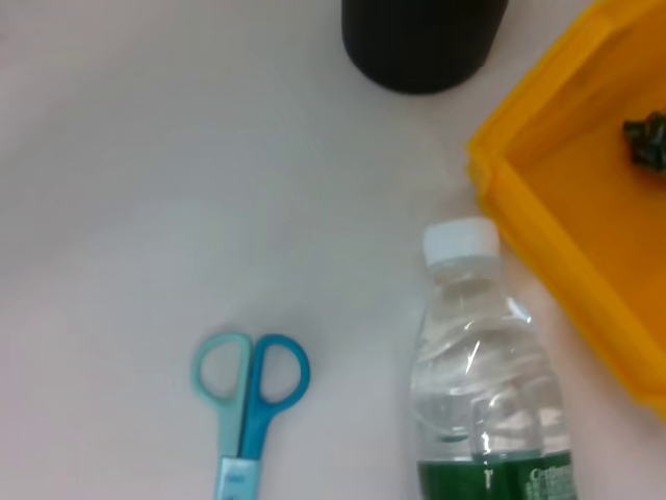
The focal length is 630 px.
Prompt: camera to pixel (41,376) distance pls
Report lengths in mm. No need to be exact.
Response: 289

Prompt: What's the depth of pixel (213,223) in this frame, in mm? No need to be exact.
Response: 307

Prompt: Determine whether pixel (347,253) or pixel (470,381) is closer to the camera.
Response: pixel (470,381)

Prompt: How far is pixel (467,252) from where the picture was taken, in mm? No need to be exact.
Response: 267

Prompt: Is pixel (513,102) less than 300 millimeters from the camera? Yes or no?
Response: yes

